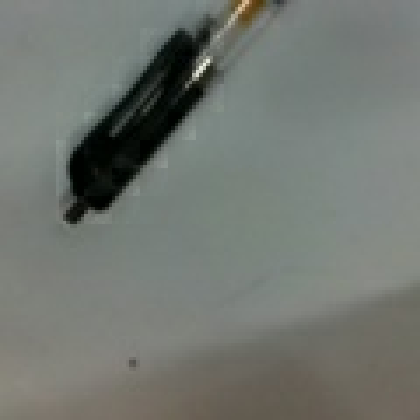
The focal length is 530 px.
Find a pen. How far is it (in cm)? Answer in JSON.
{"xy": [134, 134], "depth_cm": 13.7}
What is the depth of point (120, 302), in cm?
16.5
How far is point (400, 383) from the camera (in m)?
0.176
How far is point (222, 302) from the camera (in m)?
0.165
